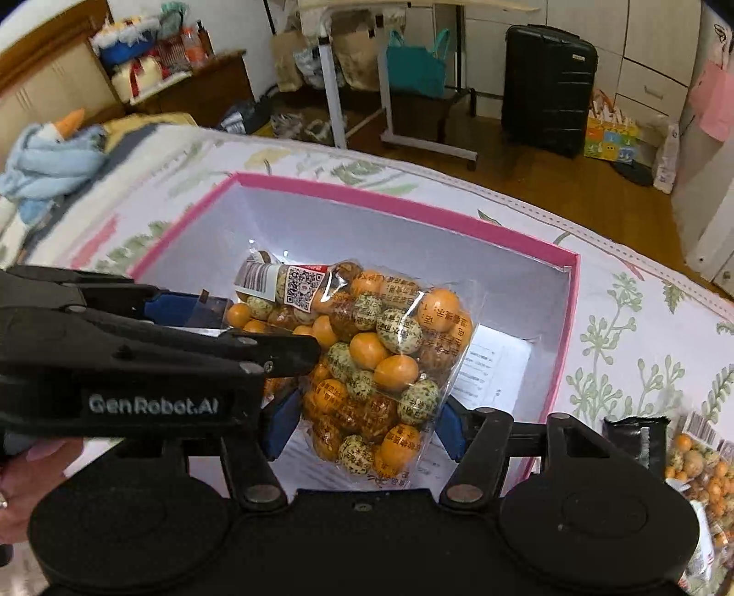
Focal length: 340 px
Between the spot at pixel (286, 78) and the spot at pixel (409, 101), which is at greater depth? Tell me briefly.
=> the spot at pixel (286, 78)
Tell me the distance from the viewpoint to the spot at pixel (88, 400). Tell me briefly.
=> Somewhere near 2.2 inches.
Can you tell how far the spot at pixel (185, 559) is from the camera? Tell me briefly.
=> Close to 1.4 inches.
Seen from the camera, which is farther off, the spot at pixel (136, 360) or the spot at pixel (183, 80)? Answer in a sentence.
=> It would be the spot at pixel (183, 80).
